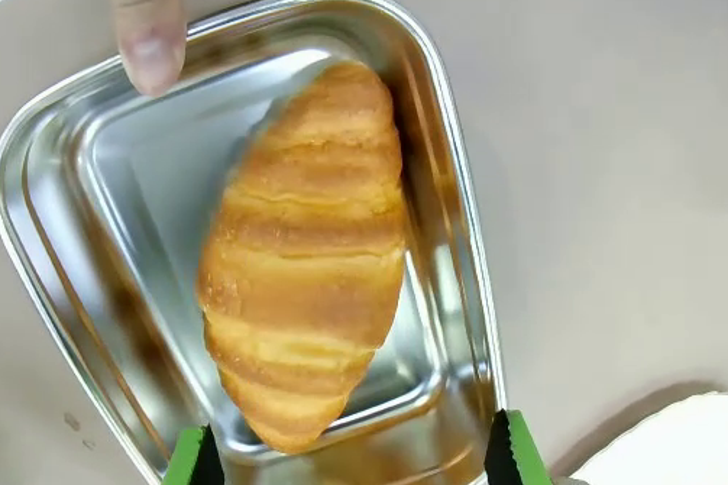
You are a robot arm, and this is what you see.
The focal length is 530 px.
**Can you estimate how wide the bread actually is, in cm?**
I'd estimate 6.3 centimetres.

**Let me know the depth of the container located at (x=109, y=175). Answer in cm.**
About 17.5 centimetres from the camera.

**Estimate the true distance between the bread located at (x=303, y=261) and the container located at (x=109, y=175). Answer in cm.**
The distance is about 7.9 centimetres.

